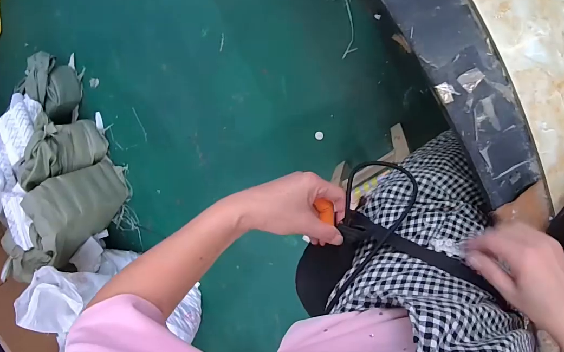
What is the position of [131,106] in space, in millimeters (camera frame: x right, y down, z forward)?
(-644, -285, 1290)

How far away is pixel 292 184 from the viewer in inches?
13.92

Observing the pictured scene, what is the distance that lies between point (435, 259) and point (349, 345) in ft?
0.551

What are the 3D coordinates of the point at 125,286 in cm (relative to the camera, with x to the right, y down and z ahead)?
(-15.2, 10.5, 28.1)

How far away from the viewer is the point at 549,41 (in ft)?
0.855

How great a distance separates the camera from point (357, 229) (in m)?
0.369

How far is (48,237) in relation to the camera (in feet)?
3.242

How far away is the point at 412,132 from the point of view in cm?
99.7

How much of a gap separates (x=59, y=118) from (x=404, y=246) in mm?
1767

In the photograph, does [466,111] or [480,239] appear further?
[466,111]

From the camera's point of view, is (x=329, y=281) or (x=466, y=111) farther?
(x=329, y=281)

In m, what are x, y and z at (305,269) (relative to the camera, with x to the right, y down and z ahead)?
(0.028, 0.121, 0.416)

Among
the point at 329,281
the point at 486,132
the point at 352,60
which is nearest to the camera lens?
the point at 486,132

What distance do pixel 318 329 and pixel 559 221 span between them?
1.039 feet

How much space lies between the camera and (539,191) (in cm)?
31.6

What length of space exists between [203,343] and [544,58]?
5.298 feet

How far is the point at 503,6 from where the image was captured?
0.268 meters

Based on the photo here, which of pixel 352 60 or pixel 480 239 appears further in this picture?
pixel 352 60

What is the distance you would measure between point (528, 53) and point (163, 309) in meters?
0.472

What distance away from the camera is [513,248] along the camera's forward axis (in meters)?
0.244

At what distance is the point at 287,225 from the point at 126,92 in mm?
1218

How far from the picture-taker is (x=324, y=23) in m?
1.004

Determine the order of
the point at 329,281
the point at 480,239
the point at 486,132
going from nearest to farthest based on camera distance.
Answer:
the point at 480,239
the point at 486,132
the point at 329,281
